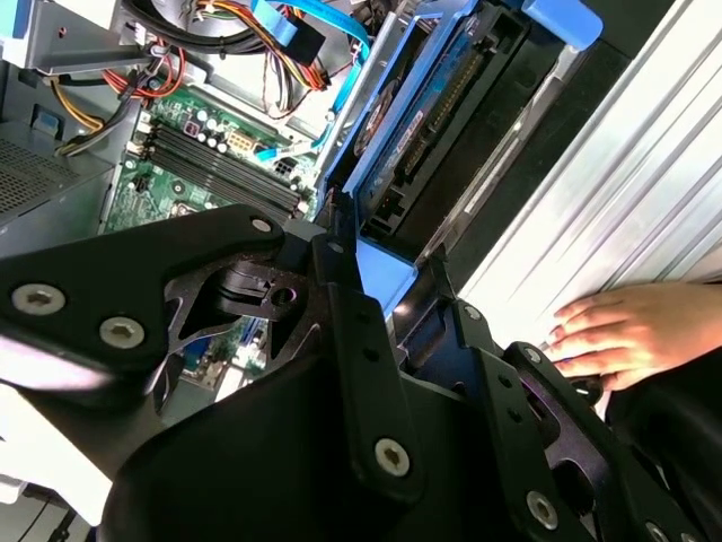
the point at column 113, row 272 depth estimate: 7.3 centimetres
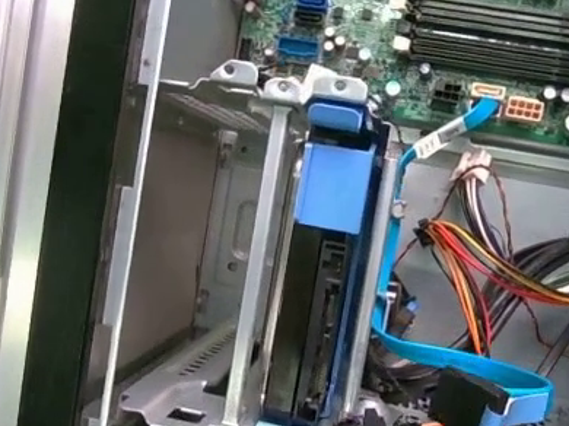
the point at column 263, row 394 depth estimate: 19.6 centimetres
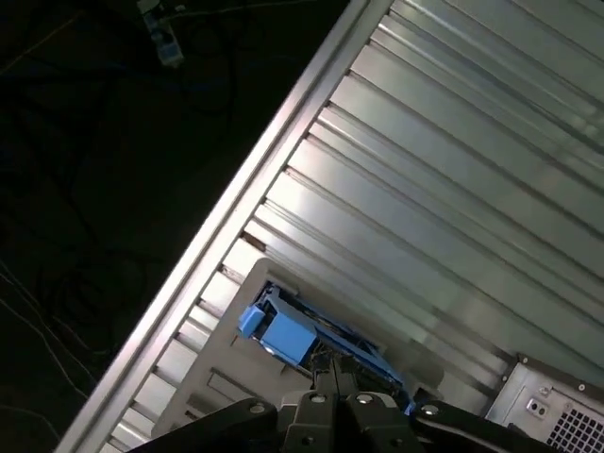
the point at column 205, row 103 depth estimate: 121.0 centimetres
